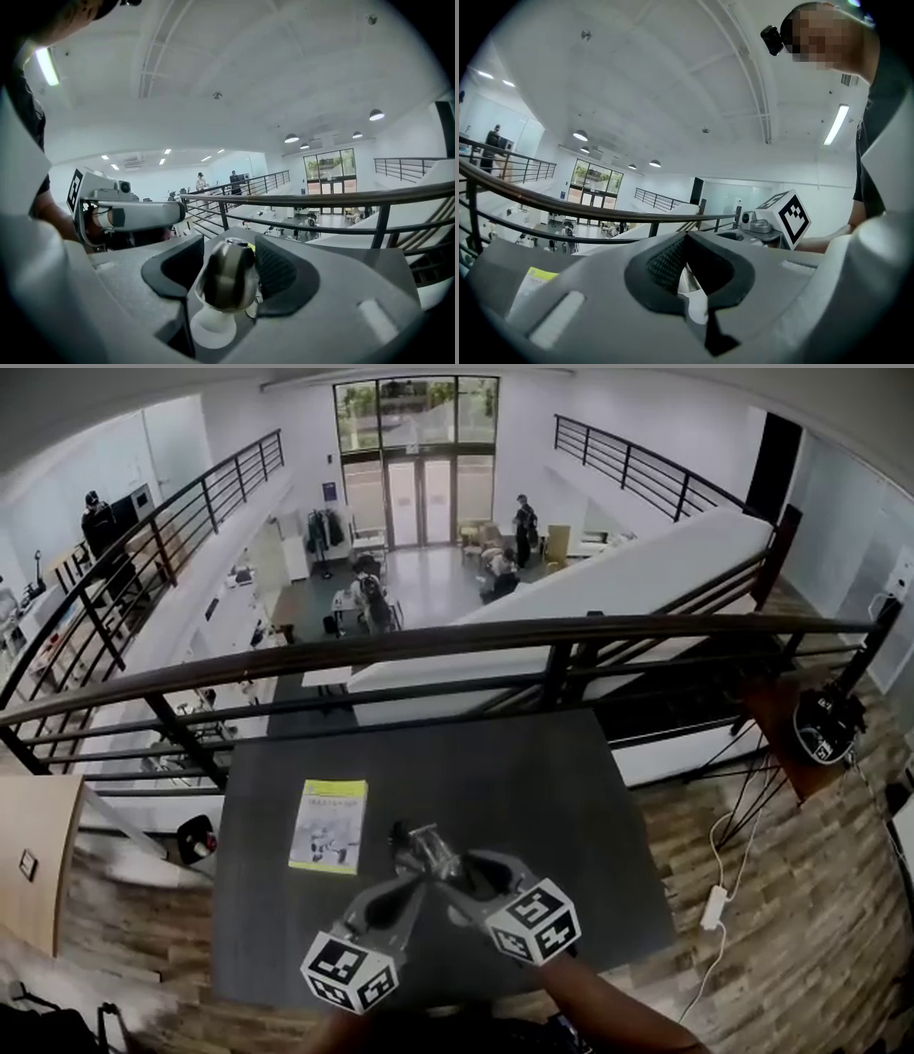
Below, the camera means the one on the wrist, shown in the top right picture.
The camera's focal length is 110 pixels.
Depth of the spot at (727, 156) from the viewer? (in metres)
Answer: Approximately 3.772 metres.
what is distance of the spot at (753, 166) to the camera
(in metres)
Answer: Approximately 3.117 metres.
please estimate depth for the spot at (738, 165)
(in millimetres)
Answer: Approximately 3451 millimetres.
